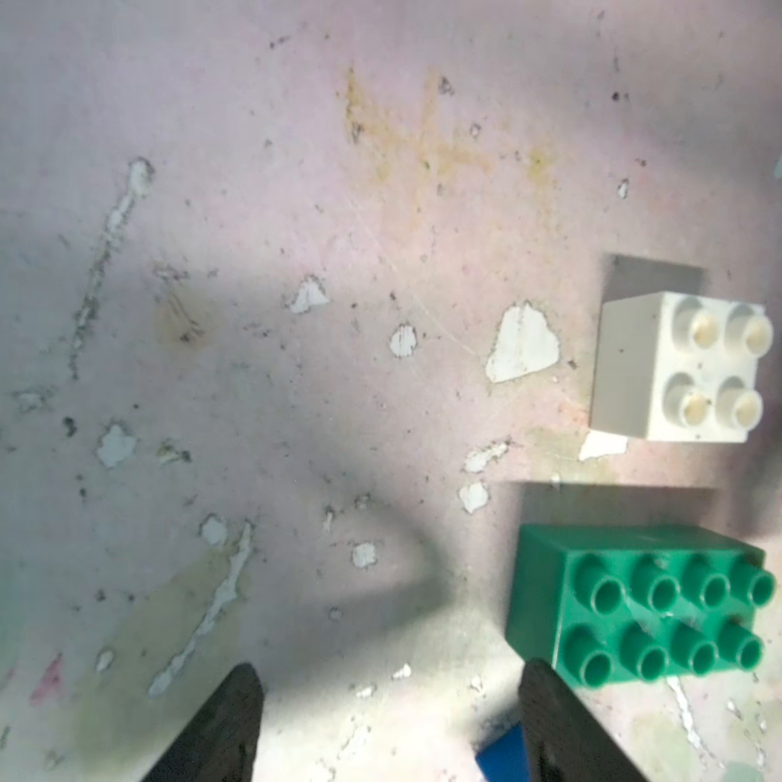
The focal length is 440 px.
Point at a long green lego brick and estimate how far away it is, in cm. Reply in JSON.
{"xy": [635, 604], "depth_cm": 10.5}
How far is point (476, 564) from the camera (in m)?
0.113
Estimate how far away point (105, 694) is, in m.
0.092
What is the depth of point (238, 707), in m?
0.080
